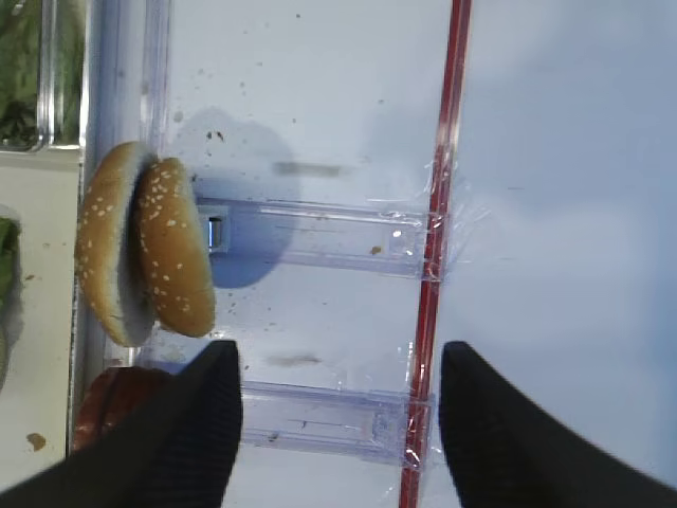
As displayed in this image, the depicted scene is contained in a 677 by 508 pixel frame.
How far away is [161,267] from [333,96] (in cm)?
13.9

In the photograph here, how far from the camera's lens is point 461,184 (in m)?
0.289

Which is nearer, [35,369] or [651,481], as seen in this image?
[651,481]

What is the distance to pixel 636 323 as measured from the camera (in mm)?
289

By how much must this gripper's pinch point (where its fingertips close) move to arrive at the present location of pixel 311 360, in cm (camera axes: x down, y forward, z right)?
(3.9, 18.4, -1.7)

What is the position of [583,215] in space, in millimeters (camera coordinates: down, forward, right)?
(-13, 286, 133)

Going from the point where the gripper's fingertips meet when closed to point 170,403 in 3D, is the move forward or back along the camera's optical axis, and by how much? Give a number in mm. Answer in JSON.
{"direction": "back", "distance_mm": 31}

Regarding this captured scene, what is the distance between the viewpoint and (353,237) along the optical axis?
295 mm

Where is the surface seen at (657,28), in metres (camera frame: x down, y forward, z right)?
(-0.111, 0.275, 0.167)

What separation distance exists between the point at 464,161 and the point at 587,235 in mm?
79

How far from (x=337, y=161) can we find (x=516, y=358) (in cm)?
15.1

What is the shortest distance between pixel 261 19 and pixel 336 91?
2.24 inches

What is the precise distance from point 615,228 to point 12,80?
33.4 cm

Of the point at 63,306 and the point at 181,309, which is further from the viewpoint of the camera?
the point at 63,306

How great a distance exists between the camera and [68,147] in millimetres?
288

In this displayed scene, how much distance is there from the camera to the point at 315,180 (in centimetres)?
29.4

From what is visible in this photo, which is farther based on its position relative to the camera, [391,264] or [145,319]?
[391,264]

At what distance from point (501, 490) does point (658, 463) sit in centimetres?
28.0

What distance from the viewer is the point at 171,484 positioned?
0.077 meters

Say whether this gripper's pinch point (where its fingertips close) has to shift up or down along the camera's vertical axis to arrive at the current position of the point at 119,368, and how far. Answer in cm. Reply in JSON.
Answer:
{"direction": "down", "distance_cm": 3.5}

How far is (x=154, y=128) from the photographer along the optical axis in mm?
296

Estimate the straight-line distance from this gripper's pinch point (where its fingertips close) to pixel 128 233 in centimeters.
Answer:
13.2

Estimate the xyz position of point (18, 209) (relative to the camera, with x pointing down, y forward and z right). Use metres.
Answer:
(-0.017, 0.302, -0.187)

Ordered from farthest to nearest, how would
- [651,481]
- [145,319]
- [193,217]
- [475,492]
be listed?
[145,319]
[193,217]
[475,492]
[651,481]

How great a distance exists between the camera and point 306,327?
0.302 meters

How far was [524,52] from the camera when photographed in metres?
0.281

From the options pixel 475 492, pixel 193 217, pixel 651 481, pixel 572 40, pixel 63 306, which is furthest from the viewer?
pixel 63 306
